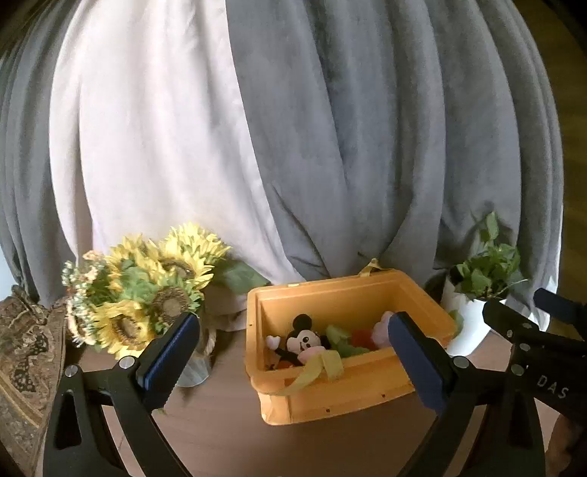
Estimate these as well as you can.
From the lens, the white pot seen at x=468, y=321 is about 300 mm away.
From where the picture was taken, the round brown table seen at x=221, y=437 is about 242 mm away.
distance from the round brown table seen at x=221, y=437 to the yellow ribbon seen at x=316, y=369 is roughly 207 mm
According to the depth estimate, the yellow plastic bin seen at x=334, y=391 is 266 mm from the camera.
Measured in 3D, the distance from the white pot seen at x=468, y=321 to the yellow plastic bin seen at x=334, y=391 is 259 mm.
